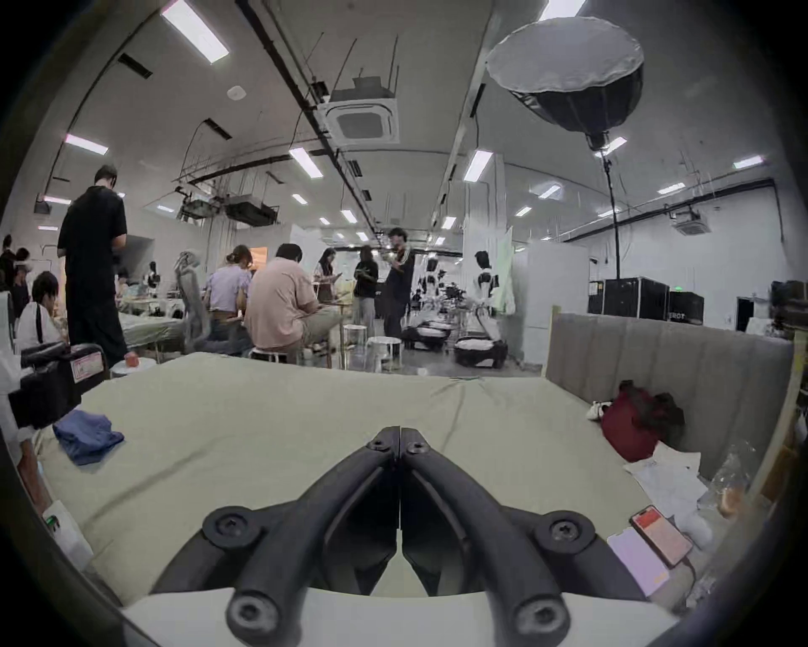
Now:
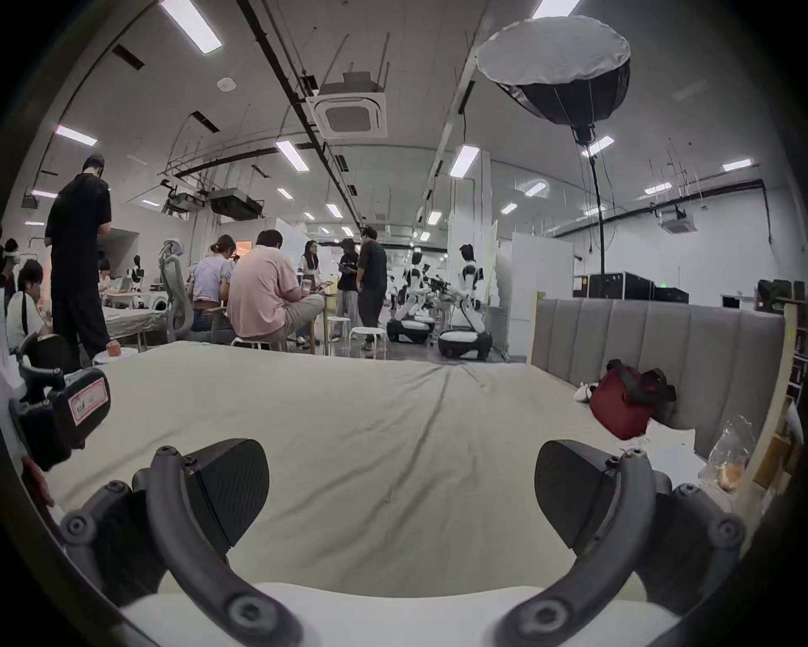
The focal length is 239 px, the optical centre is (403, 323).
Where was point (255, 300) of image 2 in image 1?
[272, 313]
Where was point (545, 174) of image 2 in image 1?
[559, 176]
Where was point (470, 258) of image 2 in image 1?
[485, 265]
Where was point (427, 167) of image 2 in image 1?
[441, 171]
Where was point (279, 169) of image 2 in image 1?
[293, 175]
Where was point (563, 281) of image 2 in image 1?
[579, 289]
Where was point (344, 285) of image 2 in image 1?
[359, 292]
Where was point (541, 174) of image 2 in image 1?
[555, 176]
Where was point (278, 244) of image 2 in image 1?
[296, 258]
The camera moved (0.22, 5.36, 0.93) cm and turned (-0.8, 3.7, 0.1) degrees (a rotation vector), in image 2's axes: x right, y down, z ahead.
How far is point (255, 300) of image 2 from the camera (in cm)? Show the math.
In image 1: (272, 313)
Lens distortion: too large to triangulate
Estimated depth: about 128.3 cm
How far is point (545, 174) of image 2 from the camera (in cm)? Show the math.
In image 1: (559, 176)
Lens distortion: too large to triangulate
Estimated depth: about 545.5 cm
